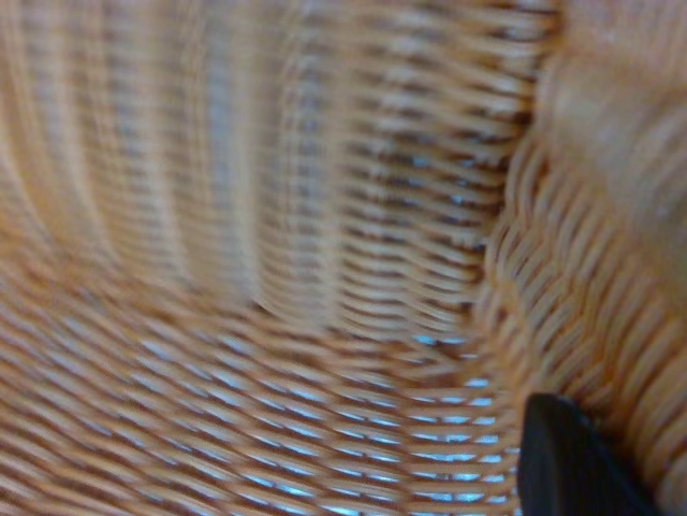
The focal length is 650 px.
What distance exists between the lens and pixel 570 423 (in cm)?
10.9

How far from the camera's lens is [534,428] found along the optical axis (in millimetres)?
116

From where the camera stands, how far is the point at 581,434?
0.346 feet

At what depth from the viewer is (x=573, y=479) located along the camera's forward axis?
0.308 ft

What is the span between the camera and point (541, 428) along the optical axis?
0.112 m

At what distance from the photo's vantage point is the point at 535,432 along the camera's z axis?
0.115 meters
